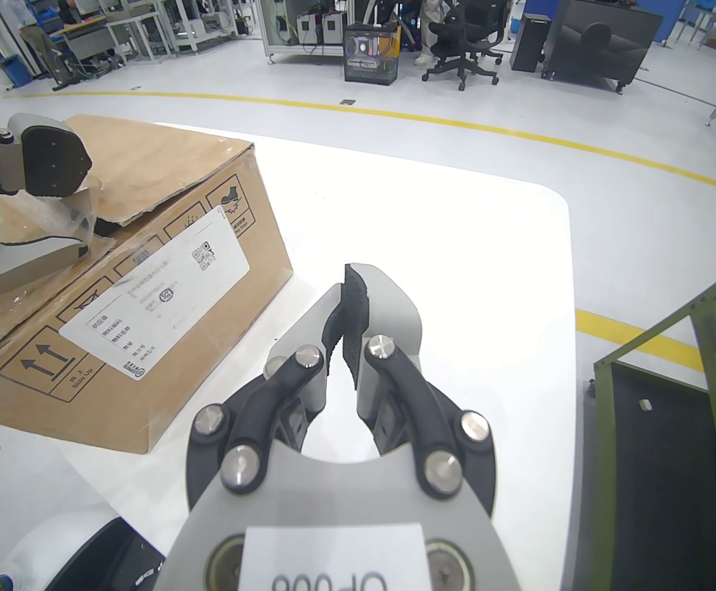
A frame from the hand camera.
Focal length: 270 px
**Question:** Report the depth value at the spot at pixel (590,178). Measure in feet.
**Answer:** 5.0

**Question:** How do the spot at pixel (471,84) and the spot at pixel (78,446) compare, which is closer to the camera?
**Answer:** spot at pixel (78,446)

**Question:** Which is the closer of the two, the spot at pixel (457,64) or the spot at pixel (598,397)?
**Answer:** spot at pixel (598,397)

